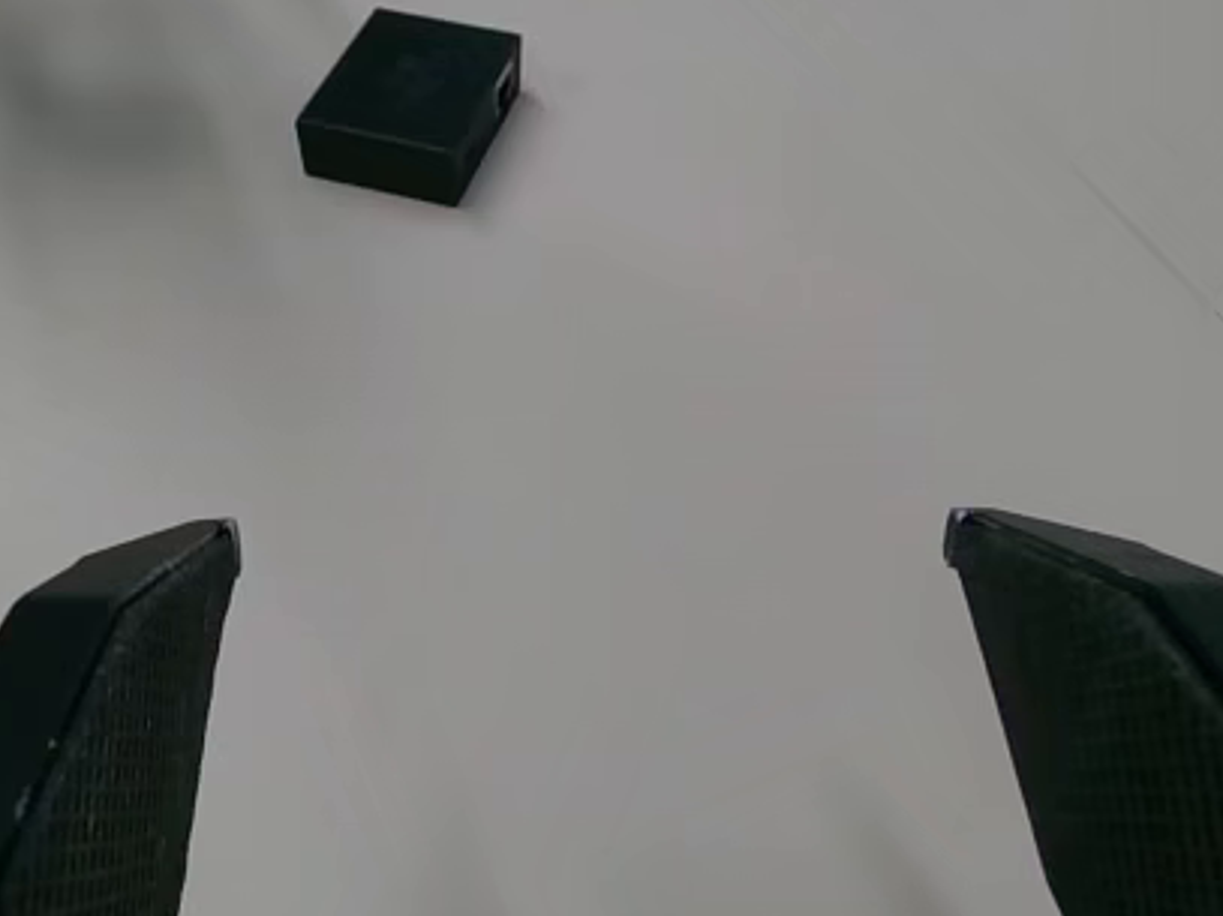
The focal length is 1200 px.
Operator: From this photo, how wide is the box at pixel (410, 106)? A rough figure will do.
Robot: Approximately 5 cm.
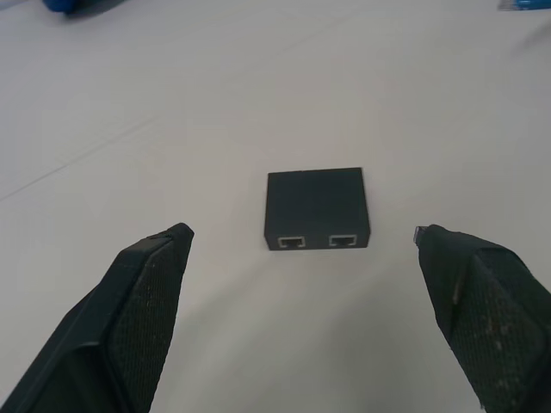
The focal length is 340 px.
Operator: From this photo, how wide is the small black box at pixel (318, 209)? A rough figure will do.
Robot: Approximately 5 cm.
